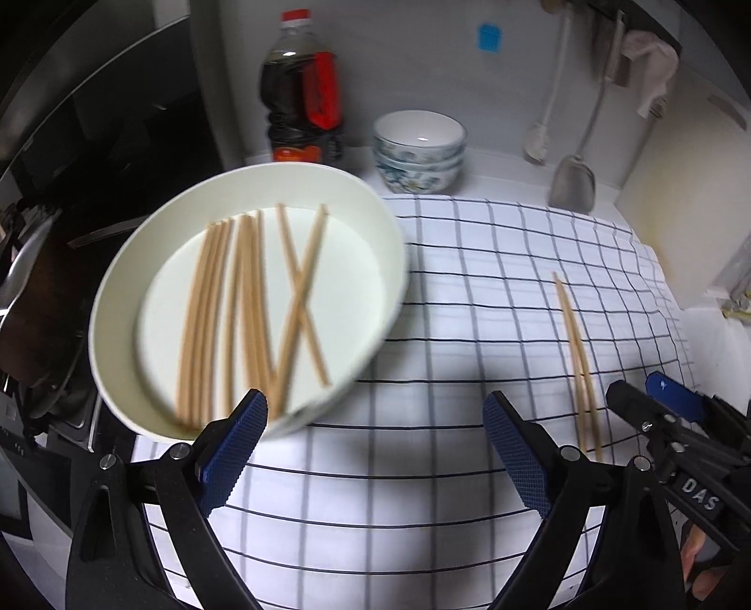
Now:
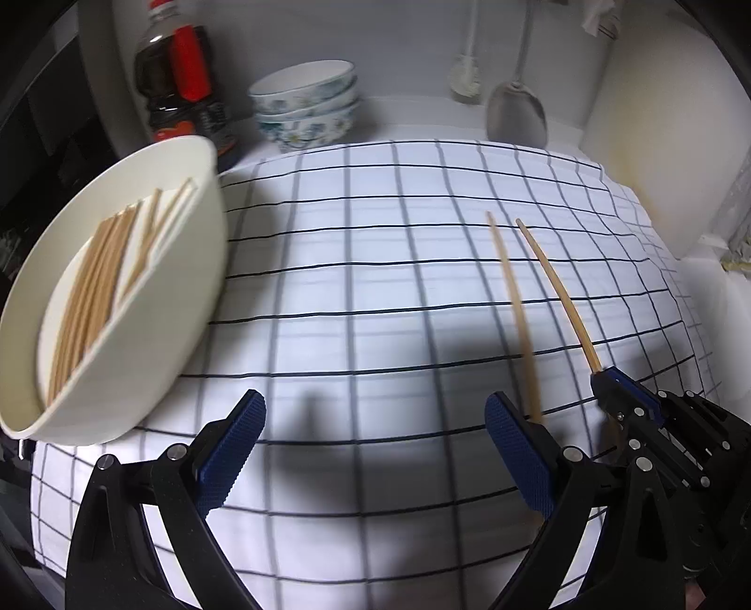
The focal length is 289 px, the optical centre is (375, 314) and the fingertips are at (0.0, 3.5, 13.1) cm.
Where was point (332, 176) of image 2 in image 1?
[446, 227]
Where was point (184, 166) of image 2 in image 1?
[316, 191]
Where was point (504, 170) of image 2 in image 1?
[564, 234]
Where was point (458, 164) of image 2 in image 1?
[534, 228]
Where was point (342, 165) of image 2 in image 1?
[453, 218]
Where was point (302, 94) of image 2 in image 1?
[429, 152]
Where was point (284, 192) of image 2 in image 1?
[410, 234]
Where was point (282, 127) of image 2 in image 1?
[405, 174]
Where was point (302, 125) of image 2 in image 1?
[423, 176]
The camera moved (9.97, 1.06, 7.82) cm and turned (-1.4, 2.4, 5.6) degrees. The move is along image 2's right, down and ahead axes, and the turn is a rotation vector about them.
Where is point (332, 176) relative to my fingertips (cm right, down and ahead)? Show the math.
Same point in image 1: (446, 227)
Lens distortion: too large to triangulate
Estimated depth: about 24.5 cm
Right of the camera: about -4.1 cm
Down from the camera: about -12.8 cm
Offset = (right, down, depth) - fingertips = (-4.1, -12.8, 24.5) - (0.0, 3.5, 13.1) = (-4.1, -16.3, 11.4) cm
Would the fingertips close on that exact spot? no
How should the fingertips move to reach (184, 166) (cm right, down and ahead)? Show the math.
Same point in image 1: (316, 191)
Lens distortion: too large to triangulate
Estimated depth: about 20.4 cm
Right of the camera: about -18.3 cm
Down from the camera: about -14.1 cm
Offset = (right, down, depth) - fingertips = (-18.3, -14.1, 20.4) - (0.0, 3.5, 13.1) = (-18.3, -17.6, 7.3) cm
Would the fingertips close on that exact spot? no
